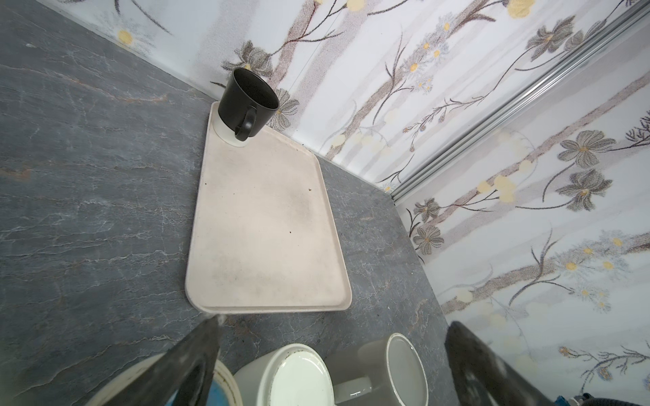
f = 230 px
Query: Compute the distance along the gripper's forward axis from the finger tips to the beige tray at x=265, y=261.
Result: 20.3 centimetres.
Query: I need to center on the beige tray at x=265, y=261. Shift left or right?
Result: Hmm, left.
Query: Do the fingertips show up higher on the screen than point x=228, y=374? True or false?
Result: True.
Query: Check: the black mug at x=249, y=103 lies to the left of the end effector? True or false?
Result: True
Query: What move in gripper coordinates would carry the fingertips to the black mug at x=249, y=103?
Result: The fingertips will meet the black mug at x=249, y=103 after a gripper-frame move of 12.7 centimetres to the left, 5.6 centimetres up and 32.4 centimetres forward.
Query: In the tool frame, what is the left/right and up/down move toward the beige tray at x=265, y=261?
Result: The gripper should go 9.7 centimetres to the left and 13.8 centimetres down.
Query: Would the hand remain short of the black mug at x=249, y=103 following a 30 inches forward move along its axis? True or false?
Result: False
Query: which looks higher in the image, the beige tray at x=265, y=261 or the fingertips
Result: The beige tray at x=265, y=261 is higher in the image.
